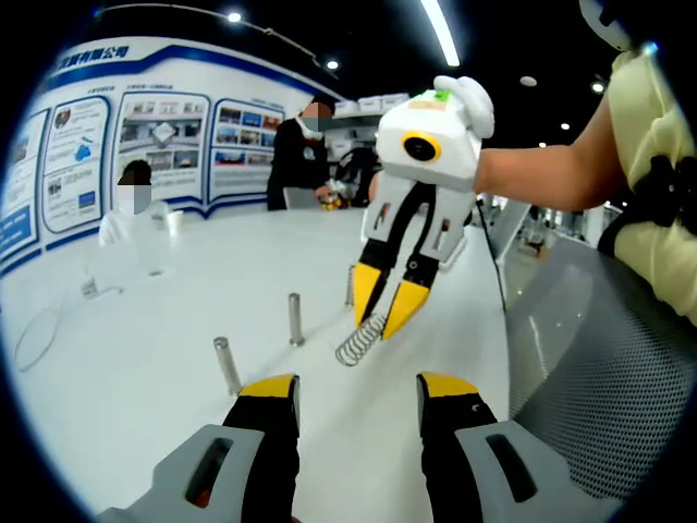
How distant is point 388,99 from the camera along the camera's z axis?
2.002m

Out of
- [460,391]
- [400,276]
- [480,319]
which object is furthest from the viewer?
[400,276]

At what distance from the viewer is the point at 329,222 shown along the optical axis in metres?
1.001

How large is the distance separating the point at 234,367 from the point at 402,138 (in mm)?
204

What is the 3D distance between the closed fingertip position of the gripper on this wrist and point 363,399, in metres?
0.080

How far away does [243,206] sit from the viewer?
2.296 meters

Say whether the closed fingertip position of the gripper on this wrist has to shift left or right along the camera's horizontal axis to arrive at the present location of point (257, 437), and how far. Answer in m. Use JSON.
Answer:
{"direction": "left", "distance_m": 0.034}

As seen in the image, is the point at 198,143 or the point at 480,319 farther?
the point at 198,143

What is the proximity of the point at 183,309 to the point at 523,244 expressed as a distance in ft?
18.689

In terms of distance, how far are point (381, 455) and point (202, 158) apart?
8.029ft

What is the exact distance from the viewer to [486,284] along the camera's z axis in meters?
0.440

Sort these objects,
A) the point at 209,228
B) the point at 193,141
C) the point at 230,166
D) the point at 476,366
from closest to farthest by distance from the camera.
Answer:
the point at 476,366 < the point at 209,228 < the point at 193,141 < the point at 230,166

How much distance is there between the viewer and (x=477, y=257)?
0.658 metres

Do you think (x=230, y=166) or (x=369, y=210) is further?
(x=230, y=166)

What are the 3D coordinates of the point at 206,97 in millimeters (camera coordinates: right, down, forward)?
(-1415, -1634, 1421)

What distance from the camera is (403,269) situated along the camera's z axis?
0.489 meters

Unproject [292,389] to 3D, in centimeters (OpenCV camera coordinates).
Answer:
(-2.7, 5.4, 9.0)

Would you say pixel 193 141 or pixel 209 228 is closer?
pixel 209 228

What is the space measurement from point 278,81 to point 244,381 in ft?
10.173

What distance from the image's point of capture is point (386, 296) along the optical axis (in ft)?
1.185

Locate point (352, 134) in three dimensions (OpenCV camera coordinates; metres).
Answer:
(-0.019, -1.956, 3.007)

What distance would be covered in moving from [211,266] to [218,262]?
0.028 meters

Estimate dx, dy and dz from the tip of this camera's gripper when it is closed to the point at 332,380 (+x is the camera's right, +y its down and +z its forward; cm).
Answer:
(-2.3, 4.5, 7.7)

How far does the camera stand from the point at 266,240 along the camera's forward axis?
64.5cm

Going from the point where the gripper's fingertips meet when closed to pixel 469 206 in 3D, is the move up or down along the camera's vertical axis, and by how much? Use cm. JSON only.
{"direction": "up", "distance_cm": 10.5}

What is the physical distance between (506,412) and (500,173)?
0.253 m

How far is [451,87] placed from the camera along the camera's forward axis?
11.4 centimetres
